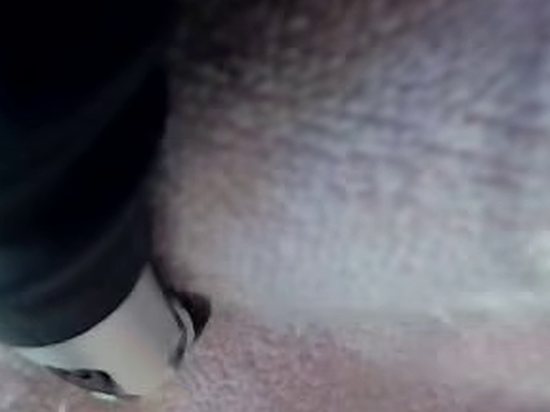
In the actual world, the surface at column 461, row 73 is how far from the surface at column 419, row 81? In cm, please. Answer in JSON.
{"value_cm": 0.6}
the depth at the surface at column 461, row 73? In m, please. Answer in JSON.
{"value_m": 0.099}
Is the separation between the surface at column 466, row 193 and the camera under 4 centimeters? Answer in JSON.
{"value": false}
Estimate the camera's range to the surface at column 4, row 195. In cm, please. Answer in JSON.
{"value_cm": 6.9}
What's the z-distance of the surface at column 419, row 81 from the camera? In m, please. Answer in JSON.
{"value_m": 0.099}
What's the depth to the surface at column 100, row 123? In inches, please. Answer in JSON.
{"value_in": 3.0}
